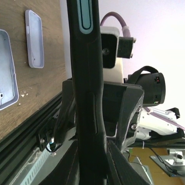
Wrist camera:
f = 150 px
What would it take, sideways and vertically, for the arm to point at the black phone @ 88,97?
left 0.1 inches, up 1.6 inches

